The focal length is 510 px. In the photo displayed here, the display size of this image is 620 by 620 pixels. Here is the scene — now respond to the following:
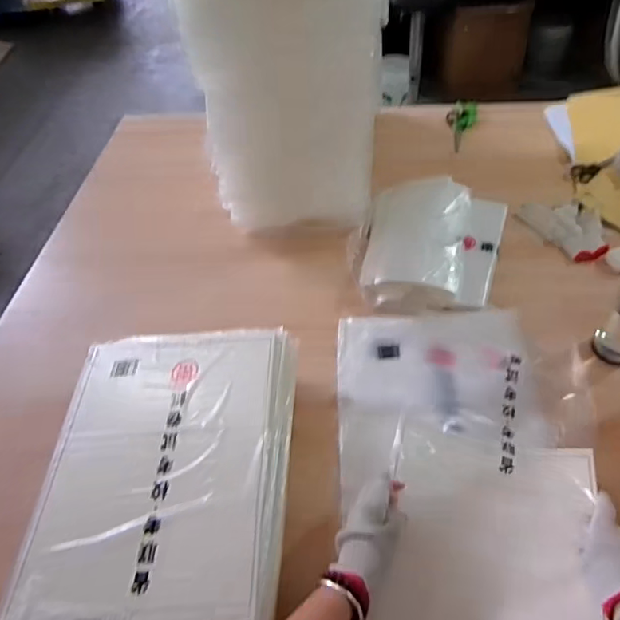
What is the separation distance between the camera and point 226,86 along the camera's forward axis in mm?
811

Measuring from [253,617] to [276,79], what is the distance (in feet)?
2.35

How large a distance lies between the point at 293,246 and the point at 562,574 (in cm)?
71.7

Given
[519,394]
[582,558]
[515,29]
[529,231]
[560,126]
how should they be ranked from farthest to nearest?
[515,29], [560,126], [529,231], [519,394], [582,558]

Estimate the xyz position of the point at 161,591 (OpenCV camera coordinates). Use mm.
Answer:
(-153, 296, 553)

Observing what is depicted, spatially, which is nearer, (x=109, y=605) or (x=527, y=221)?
(x=109, y=605)

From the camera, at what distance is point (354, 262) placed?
952 millimetres

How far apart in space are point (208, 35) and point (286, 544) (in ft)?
2.28

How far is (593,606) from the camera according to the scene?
48.9 cm

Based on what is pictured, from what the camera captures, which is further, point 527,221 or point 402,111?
point 402,111

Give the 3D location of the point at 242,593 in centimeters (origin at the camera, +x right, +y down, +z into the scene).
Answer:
(-6.7, 29.2, 53.5)

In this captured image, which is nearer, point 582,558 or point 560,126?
point 582,558

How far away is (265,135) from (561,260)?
57.7 centimetres

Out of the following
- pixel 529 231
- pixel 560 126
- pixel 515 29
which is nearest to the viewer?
pixel 529 231

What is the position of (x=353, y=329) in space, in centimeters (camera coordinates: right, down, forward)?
(7.7, 3.4, 85.4)

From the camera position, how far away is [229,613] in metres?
0.53

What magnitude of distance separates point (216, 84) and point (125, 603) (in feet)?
2.31

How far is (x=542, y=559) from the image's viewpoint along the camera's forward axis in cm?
54.9

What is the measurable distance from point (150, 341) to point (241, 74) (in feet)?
1.41

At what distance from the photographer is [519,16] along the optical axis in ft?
7.63

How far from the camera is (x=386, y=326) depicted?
84.6 centimetres

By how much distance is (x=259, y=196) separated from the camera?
0.99 m

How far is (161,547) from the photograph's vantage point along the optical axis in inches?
22.95
